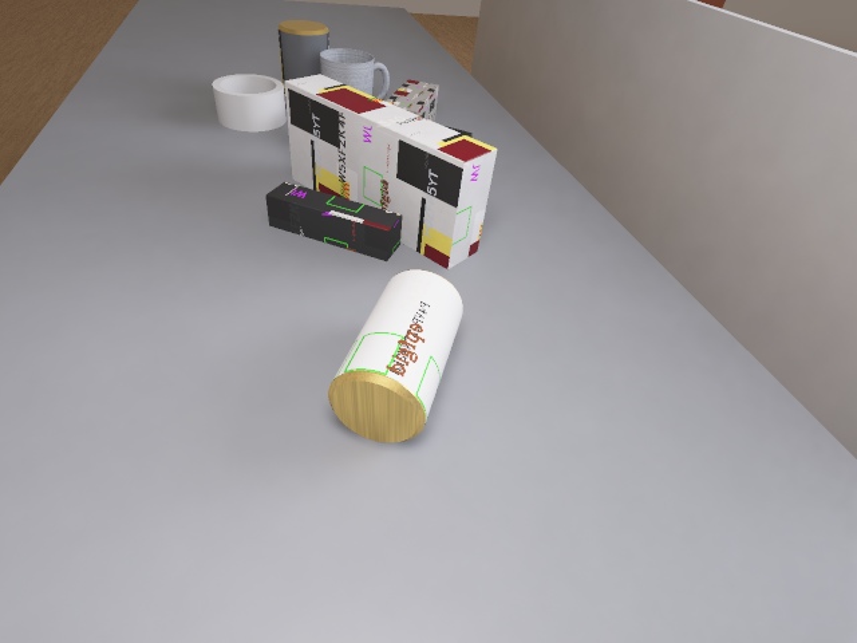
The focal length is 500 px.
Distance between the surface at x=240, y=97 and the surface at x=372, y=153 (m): 0.30 meters
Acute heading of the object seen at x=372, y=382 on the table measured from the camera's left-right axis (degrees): 75 deg
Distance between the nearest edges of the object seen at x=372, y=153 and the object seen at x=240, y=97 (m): 0.14 meters
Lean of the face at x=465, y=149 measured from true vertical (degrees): 90 deg
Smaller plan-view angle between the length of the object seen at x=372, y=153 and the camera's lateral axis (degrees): 41 deg
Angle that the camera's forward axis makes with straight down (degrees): 49 deg
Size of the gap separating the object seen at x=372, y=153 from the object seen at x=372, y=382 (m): 0.10 meters
